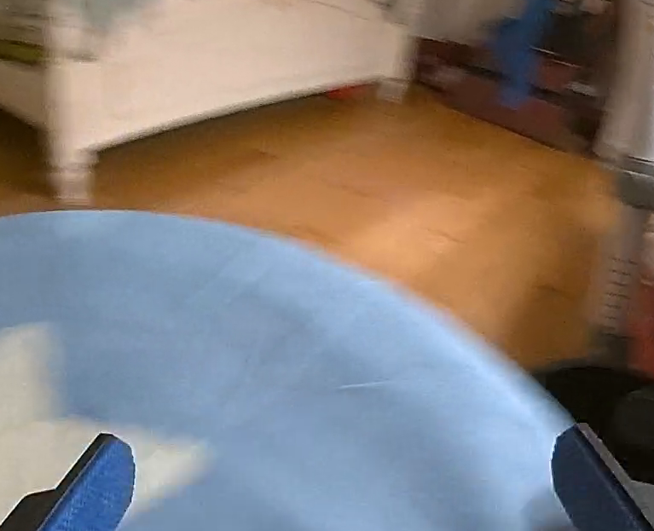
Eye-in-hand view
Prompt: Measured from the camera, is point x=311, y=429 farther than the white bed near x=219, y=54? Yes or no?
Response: no

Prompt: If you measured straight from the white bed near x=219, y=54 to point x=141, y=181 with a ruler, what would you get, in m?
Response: 0.513 m

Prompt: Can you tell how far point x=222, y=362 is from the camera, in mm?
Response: 261 mm

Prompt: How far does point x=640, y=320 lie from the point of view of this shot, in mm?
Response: 677 mm

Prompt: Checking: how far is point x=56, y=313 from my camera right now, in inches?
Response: 10.7 in

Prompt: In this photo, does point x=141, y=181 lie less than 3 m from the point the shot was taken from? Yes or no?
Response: yes

